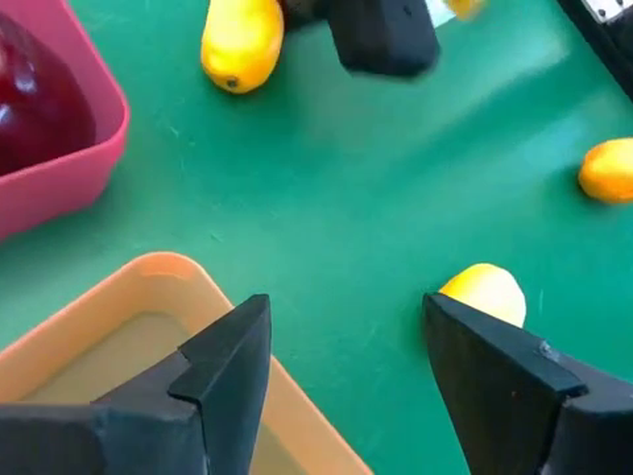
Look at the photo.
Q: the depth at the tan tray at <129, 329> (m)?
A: about 0.206 m
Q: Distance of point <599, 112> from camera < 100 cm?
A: yes
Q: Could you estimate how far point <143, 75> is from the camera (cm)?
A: about 25.2 cm
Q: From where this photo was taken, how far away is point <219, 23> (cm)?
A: about 24.3 cm
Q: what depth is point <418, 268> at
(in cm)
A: about 29.0 cm
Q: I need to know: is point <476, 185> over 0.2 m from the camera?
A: yes
